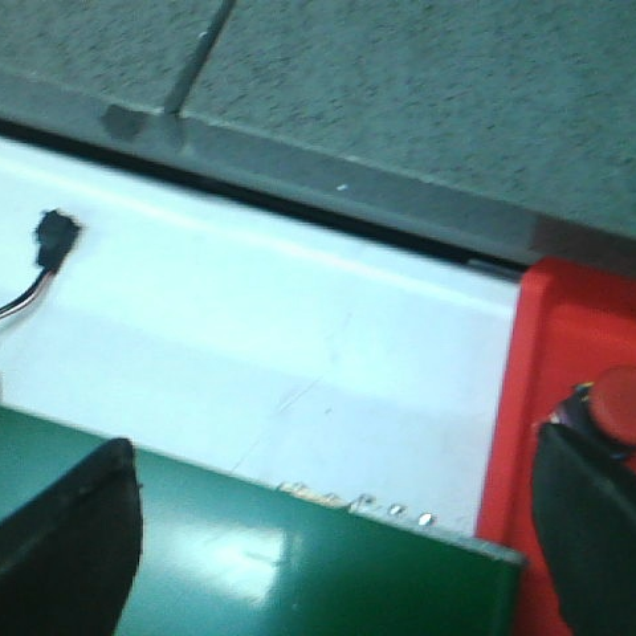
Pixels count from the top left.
If this photo were printed as a transparency, would the connector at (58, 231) appear on the right or left when viewed face-down?
(a) left
(b) right
b
Moving from the red cap at (632, 407) to the connector, does the horizontal pixel coordinate increase?
(a) no
(b) yes
a
